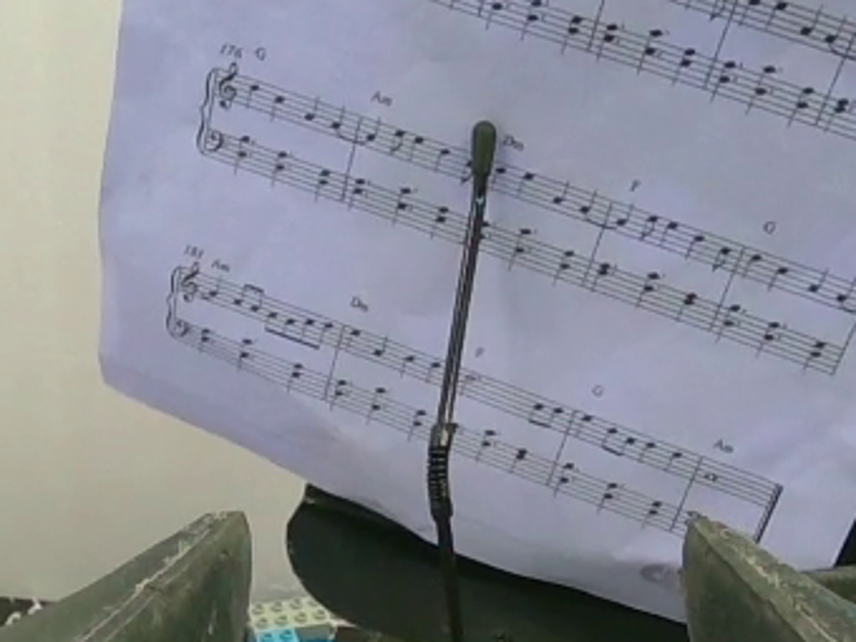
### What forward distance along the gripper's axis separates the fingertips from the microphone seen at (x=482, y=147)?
The microphone seen at (x=482, y=147) is 12.0 centimeters ahead.

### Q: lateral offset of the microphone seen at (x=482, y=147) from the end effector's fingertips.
Close to 0.3 centimeters to the right.

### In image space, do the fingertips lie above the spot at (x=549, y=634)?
Yes.

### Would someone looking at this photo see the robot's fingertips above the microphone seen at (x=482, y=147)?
No.

